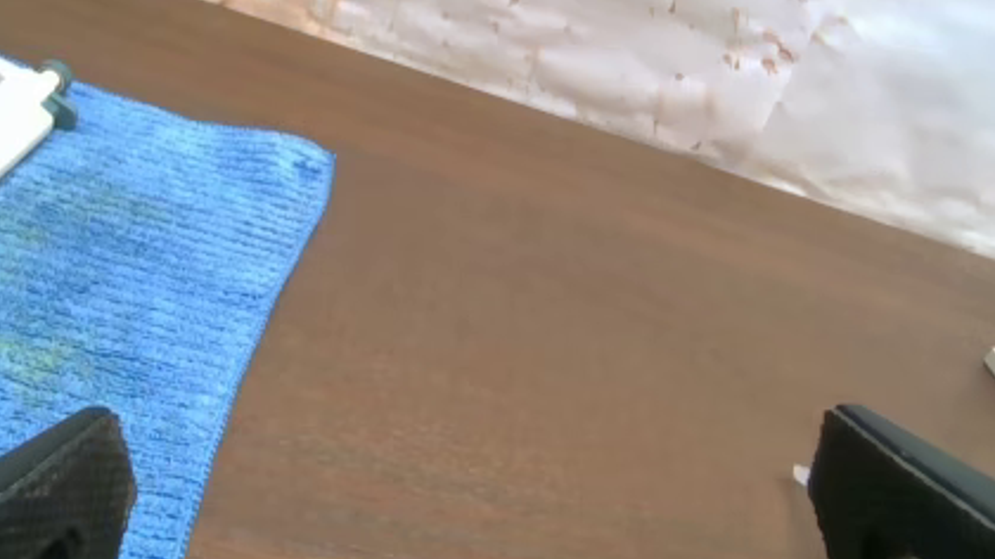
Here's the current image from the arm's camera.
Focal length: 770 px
Please find the distance between the cloth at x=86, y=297 and the gripper's fingertips. Answer in inches. Answer in JSON. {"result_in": 10.3}
